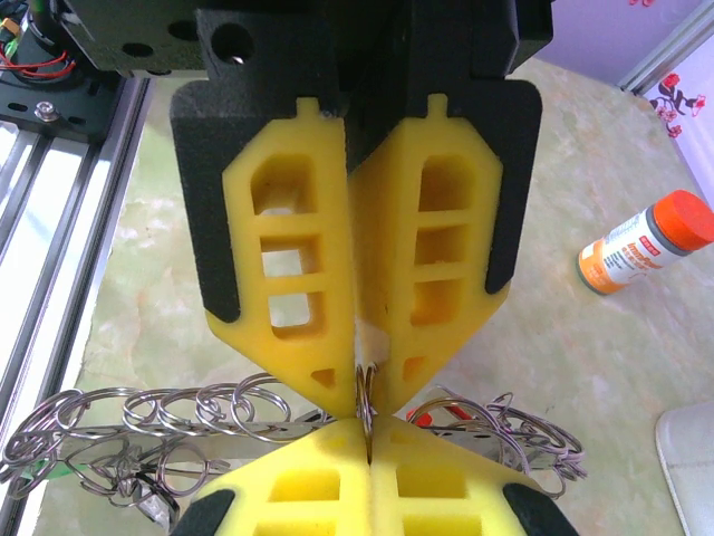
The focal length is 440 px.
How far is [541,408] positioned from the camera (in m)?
0.344

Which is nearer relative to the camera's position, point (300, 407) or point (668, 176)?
point (300, 407)

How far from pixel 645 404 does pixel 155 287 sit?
1.372 ft

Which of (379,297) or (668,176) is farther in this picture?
(668,176)

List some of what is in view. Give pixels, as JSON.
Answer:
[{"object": "thin keyring", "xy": [364, 396]}]

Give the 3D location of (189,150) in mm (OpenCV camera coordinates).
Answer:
(-26, -18, 65)

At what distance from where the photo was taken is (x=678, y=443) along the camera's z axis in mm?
352

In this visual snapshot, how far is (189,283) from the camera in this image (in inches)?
11.33

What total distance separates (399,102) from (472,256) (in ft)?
0.103

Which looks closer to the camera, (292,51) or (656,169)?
(292,51)

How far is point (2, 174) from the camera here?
0.277m

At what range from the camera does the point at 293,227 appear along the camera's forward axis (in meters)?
0.073

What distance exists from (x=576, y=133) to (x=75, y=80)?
55.7 centimetres

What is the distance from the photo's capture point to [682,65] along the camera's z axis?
70.2 cm

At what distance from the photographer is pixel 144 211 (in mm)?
300

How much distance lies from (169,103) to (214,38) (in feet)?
1.091

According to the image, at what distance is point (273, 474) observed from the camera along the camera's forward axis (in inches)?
2.72

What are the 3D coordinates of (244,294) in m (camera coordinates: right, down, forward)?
(-0.020, 0.004, 0.075)
